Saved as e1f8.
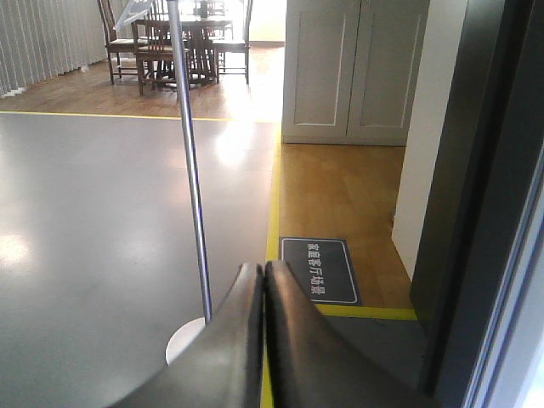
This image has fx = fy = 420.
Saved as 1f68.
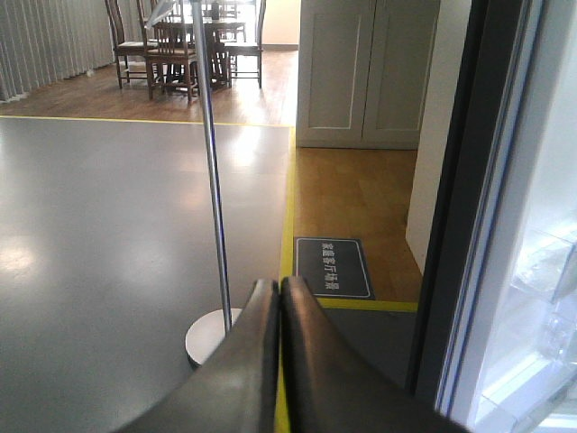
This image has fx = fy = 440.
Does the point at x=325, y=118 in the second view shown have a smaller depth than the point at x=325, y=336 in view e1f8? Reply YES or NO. NO
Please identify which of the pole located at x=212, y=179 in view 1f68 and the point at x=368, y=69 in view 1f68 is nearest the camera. The pole located at x=212, y=179 in view 1f68
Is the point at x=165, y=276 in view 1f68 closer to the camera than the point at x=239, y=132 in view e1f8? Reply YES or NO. YES
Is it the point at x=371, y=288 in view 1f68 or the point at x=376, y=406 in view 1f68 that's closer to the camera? The point at x=376, y=406 in view 1f68
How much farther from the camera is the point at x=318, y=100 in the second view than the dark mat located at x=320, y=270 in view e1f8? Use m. 1.41 meters
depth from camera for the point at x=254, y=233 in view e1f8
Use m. 1.91 meters
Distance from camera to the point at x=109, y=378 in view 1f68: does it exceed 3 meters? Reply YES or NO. NO
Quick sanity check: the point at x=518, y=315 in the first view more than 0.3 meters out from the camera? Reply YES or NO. YES
